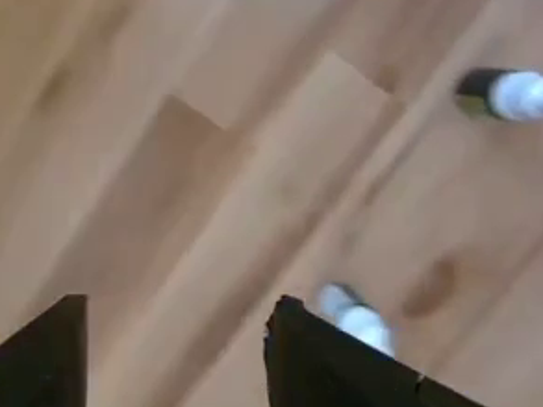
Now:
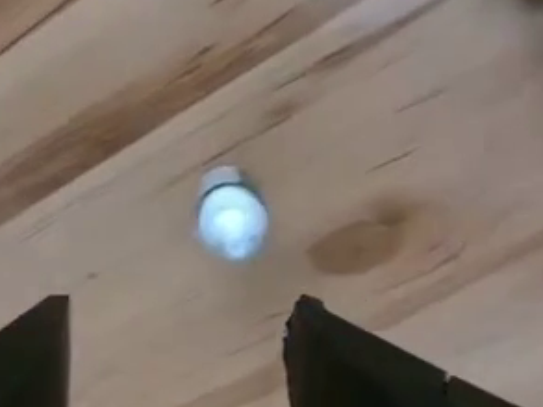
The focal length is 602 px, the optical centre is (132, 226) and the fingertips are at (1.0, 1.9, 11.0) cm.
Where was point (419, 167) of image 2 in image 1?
[449, 234]
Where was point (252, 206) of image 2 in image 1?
[355, 303]
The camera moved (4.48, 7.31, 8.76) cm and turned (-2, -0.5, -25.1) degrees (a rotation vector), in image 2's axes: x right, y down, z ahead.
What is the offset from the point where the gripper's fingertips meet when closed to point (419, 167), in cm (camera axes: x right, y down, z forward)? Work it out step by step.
In image 1: (449, 234)
Lens distortion: small
Without the rotation = (449, 234) rotated by (2, 0.5, 25.1) degrees = (425, 349)
Shift in y = 349 − 167 = 182 px
Pixels from centre = 349 − 226 = 123 px
Depth = (focal length × move down − pixels from centre × move ahead) / shift = (602 × 7.31 − 123 × 8.76) / 182 = (4400.62 − 1077.48) / 182 = 3323.14 / 182 = 18.3 cm
Right of the camera = (x − centre x) × depth / focal length = (419 − 132) × 18.3 / 602 = 8.7 cm
Down from the camera = (y − centre y) × depth / focal length = (167 − 226) × 18.3 / 602 = -1.8 cm
Offset = (right, down, depth) − fingertips = (8.7, -1.8, 18.3) − (1.0, 1.9, 11.0) = (7.7, -3.7, 7.3) cm
Between the fingers? no
